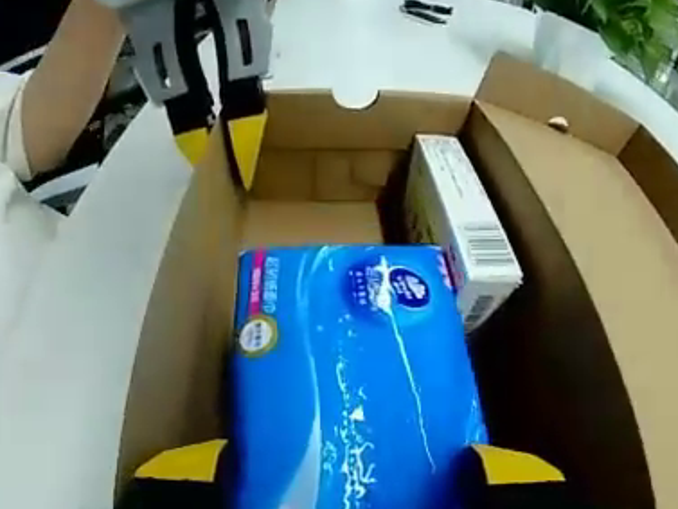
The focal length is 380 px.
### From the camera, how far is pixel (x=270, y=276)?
151 mm

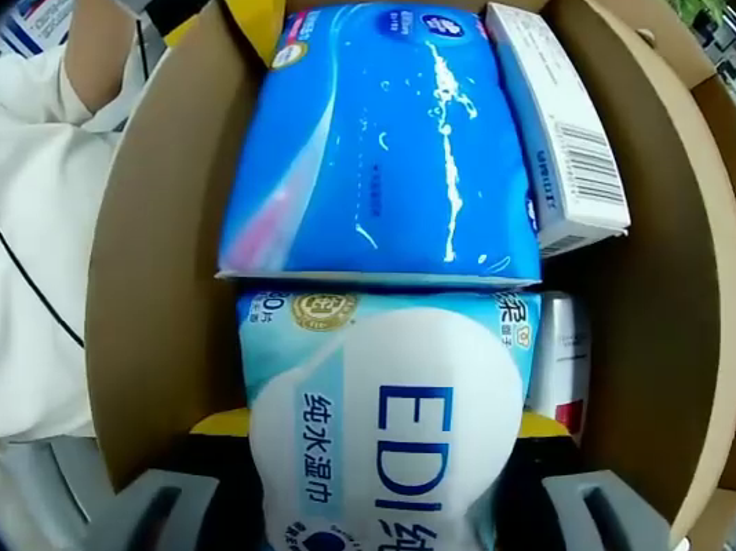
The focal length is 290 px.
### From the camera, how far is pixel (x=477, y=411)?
62 mm

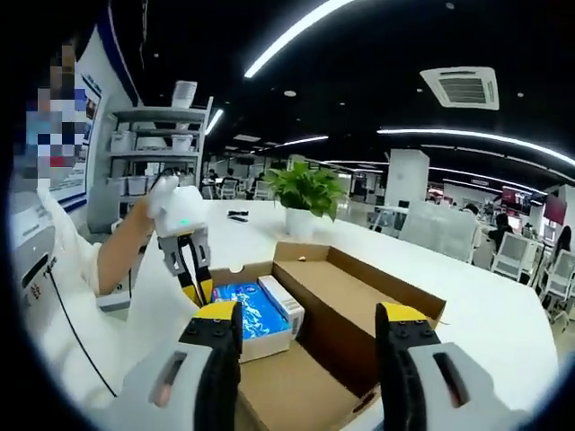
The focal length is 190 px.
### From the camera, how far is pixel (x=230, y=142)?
5099 mm

